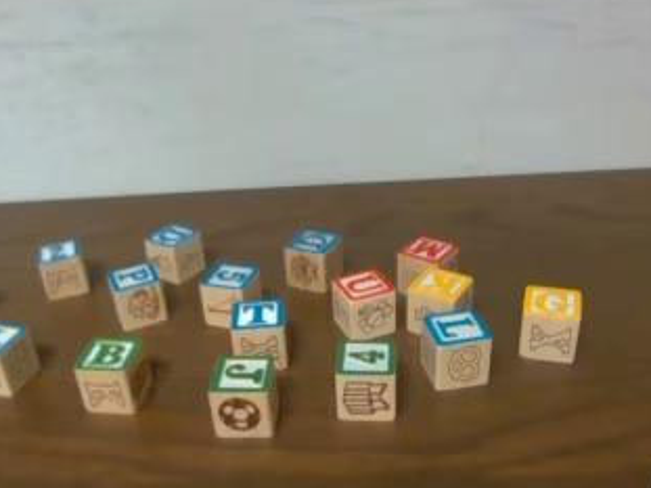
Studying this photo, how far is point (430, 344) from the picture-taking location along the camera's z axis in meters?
0.36

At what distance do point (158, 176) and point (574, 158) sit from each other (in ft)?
1.23

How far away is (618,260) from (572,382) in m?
0.15

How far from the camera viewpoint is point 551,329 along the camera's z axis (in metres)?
0.38

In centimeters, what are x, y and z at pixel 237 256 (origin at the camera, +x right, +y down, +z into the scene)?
(-6.7, 1.0, 51.4)

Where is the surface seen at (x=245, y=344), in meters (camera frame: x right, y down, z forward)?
(-0.045, 0.057, 0.377)

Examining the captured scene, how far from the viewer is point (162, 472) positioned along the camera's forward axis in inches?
12.64

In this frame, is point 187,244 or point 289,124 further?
point 289,124

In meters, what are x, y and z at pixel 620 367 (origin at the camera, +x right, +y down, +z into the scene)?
(0.162, 0.068, 0.378)

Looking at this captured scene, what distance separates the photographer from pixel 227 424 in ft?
1.11

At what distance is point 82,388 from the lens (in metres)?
0.35

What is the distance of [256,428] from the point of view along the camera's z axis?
1.110ft

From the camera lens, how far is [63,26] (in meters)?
0.56

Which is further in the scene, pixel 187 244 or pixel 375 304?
pixel 187 244

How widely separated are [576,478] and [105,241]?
15.55 inches

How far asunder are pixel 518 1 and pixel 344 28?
0.14 metres

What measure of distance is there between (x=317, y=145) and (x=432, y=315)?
27.7 centimetres

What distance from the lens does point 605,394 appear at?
0.36 m

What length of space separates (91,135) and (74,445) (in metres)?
0.34

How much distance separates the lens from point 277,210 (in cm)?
58.5

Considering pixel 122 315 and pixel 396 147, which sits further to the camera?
pixel 396 147

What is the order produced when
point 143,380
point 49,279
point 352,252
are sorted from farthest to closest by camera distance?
point 352,252 > point 49,279 > point 143,380

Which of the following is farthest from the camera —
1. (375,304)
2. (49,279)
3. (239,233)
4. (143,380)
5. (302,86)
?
(302,86)
